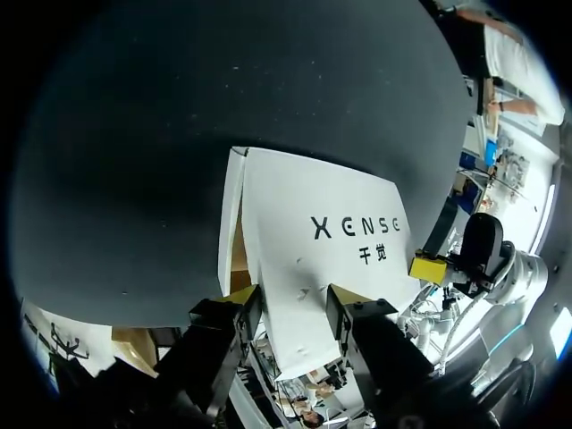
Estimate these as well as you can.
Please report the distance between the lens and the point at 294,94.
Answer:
0.143 metres.
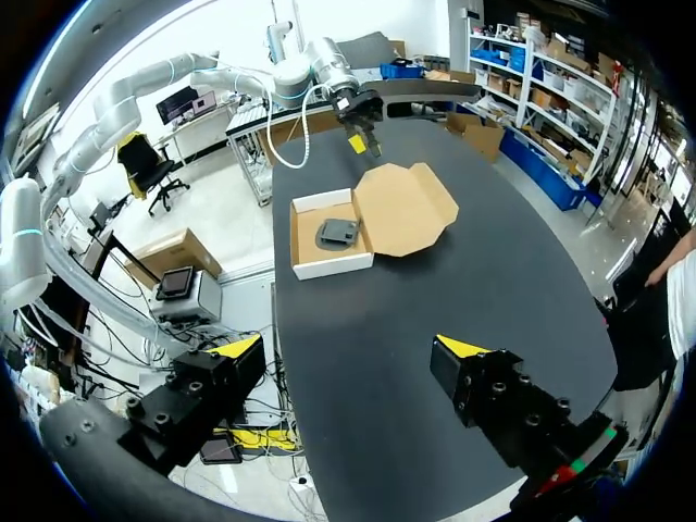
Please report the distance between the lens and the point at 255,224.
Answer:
1.659 metres.
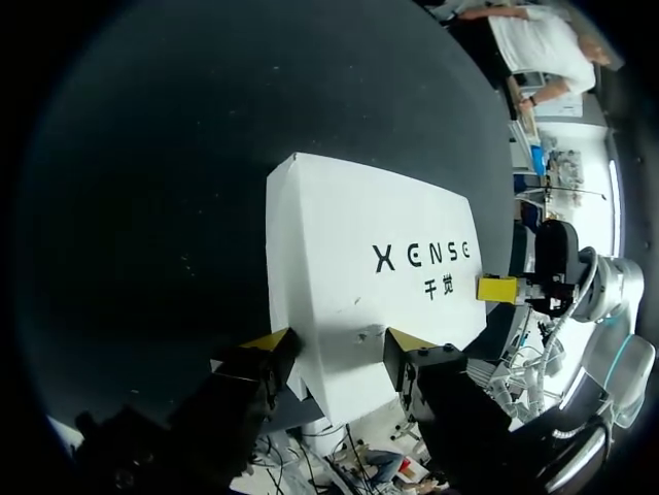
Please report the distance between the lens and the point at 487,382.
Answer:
1.253 metres.
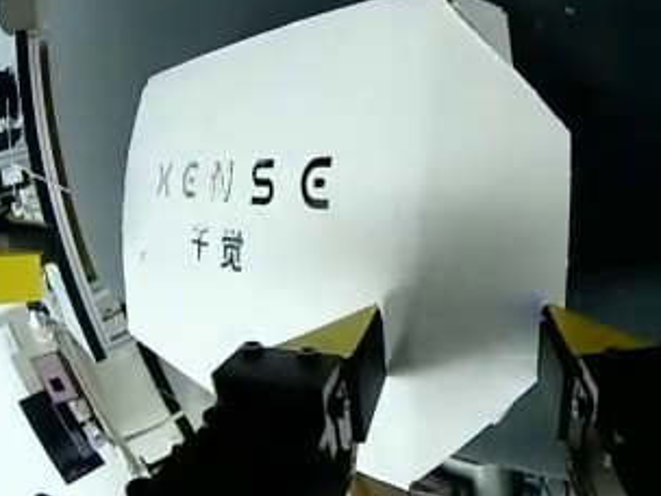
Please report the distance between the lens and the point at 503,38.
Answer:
0.129 metres.
